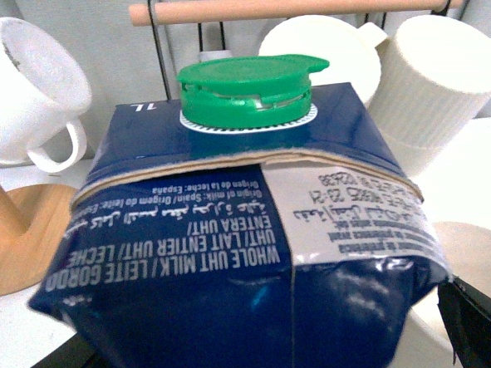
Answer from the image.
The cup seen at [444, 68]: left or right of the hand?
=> Right!
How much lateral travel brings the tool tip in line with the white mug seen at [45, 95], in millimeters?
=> I'd say 137 millimeters to the left.
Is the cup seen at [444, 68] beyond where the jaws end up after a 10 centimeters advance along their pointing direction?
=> yes
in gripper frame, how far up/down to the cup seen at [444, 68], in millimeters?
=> You'd move 41 millimeters up.
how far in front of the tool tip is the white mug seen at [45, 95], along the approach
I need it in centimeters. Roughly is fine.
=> Something like 12 centimeters.
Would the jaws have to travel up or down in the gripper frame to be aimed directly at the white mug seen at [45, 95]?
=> The gripper should go up.
